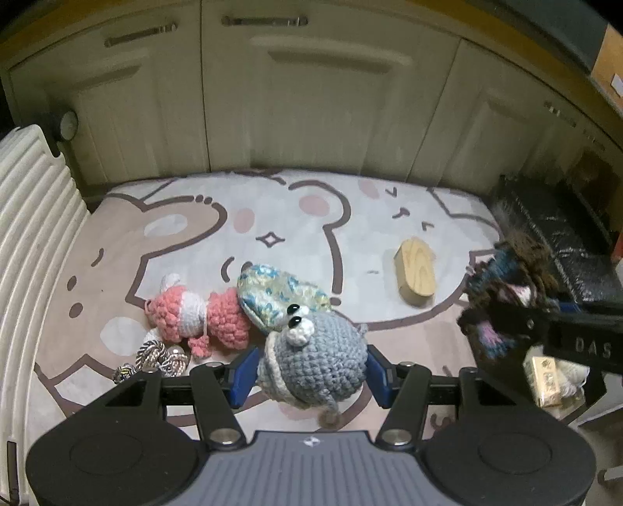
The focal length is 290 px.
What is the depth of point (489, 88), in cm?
32.1
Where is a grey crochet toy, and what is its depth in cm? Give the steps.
Pixel: (312, 362)
Edge pixels: (267, 336), (362, 383)
Size in pixels = sqrt((362 - 267)^2 + (383 - 336)^2) = 106 px
Actual size ≈ 5.0 cm
Depth = focal length * actual size / size in pixels = 290 * 5.0 / 106 = 13.7 cm
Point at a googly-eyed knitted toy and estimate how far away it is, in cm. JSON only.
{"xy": [180, 315], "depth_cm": 25.2}
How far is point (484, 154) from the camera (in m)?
0.436
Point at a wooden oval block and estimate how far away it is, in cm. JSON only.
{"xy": [414, 257], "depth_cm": 35.8}
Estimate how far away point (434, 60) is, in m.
0.295
